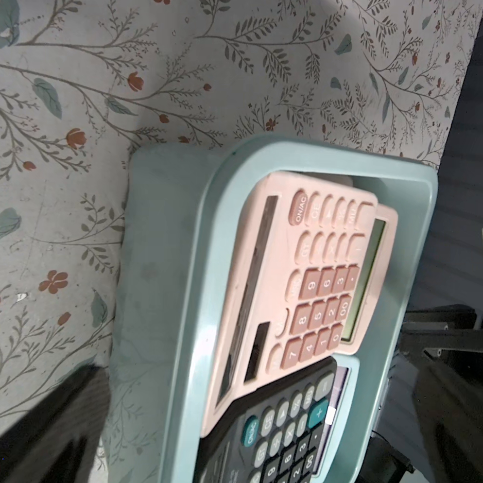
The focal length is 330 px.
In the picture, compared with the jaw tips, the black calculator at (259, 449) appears lower.
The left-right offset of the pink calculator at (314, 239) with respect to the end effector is 3.3 centimeters to the right.
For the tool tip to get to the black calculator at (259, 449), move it 0.2 centimeters to the right, 13.5 centimeters down and 5.2 centimeters forward.
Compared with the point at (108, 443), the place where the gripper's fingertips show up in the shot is higher.
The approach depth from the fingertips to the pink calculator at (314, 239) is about 9.6 centimeters.
